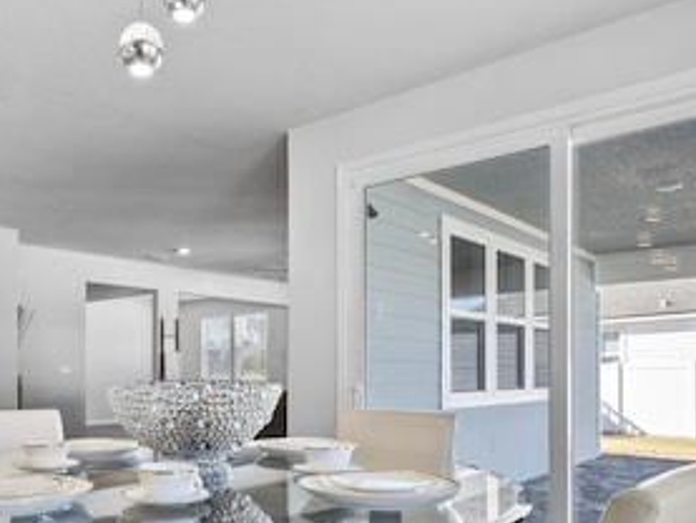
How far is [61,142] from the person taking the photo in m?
4.21

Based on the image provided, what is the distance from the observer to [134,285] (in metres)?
8.71

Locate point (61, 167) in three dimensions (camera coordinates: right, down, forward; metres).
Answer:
(-2.06, -0.68, 4.70)

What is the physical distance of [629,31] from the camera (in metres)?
3.31

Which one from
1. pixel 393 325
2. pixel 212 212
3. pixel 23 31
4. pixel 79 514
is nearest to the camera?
pixel 79 514

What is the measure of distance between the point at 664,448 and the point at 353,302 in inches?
65.4

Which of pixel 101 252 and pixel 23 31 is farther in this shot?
pixel 101 252

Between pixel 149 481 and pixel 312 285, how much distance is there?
9.06 ft

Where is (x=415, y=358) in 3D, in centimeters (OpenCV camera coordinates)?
(36, 57, 405)

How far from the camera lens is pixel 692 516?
3.35 ft

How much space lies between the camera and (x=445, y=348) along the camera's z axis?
4.11 metres

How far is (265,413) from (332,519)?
0.46 meters

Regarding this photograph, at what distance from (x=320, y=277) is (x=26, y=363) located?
4.86 meters

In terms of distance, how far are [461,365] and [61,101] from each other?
2.68 metres

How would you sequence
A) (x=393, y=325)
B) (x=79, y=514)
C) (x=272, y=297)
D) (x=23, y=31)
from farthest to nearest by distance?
(x=272, y=297), (x=393, y=325), (x=23, y=31), (x=79, y=514)

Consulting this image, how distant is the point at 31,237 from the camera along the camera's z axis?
684cm

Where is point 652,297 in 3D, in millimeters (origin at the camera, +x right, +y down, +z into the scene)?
(1483, 225, 3913)

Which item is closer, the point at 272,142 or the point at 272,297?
the point at 272,142

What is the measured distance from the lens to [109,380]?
9.17 metres

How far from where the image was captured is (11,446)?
2.07 meters

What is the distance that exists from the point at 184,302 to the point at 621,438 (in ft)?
26.7

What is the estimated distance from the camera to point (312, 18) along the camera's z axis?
3.03 metres

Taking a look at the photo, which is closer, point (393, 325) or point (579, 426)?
point (579, 426)
